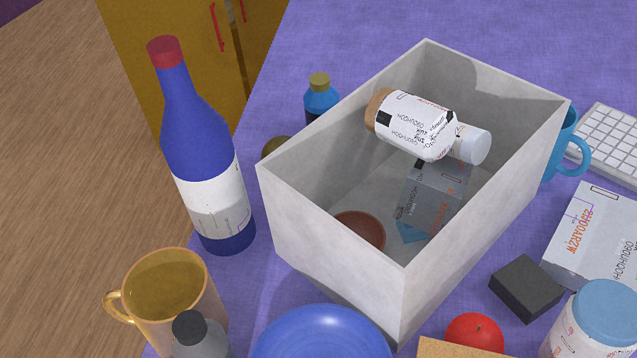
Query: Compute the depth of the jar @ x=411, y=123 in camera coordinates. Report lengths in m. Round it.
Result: 0.56 meters.
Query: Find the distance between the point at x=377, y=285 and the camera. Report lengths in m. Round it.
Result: 0.50 meters.
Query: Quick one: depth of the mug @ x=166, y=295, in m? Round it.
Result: 0.61 meters.
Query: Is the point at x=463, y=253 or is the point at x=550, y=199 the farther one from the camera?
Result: The point at x=550, y=199.
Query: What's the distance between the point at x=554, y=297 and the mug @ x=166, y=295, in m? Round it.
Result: 0.45 meters.
